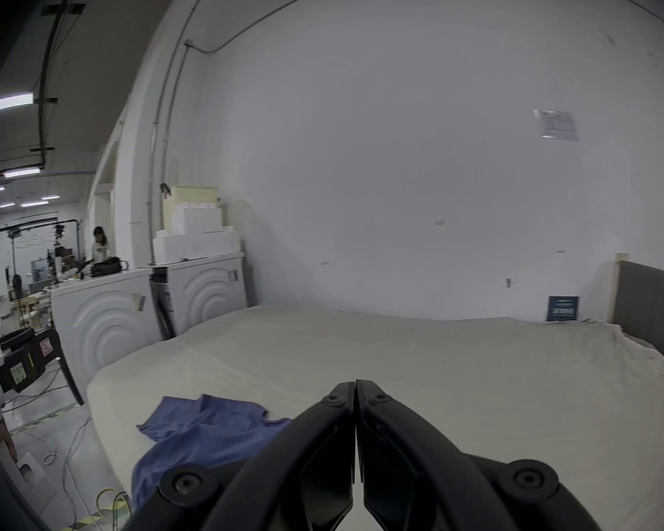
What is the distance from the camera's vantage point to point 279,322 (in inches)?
44.53

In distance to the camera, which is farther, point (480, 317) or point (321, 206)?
point (321, 206)

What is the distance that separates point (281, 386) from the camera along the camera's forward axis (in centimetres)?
61.0

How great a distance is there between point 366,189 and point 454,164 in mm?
463

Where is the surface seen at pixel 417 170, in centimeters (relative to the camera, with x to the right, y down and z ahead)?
(40.8, -47.0, 107.1)

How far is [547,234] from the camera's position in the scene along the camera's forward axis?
79.2 cm

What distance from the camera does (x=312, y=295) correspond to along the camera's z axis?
146.5 centimetres

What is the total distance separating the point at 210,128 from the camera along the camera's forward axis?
6.119 feet

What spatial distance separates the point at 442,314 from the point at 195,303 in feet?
4.376

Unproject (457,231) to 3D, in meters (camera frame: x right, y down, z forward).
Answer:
(0.582, -0.167, 1.016)

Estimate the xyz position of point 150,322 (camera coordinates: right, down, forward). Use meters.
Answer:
(-0.930, 0.271, 0.985)

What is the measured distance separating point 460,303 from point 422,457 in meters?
1.164

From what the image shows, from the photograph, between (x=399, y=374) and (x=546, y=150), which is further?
(x=546, y=150)

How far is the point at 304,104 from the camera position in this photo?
1.341 m

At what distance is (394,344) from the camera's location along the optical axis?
2.684 feet

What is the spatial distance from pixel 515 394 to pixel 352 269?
100.1cm

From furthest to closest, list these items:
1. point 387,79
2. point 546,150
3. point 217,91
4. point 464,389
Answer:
point 217,91, point 387,79, point 546,150, point 464,389

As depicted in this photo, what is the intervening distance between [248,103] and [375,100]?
109.7cm

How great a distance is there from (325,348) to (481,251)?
81.5cm

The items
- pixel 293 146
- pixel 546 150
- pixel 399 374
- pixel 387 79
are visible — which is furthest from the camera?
pixel 293 146

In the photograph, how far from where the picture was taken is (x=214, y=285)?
1.362m

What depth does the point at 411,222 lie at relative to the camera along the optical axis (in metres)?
1.121

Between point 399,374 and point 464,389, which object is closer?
point 464,389
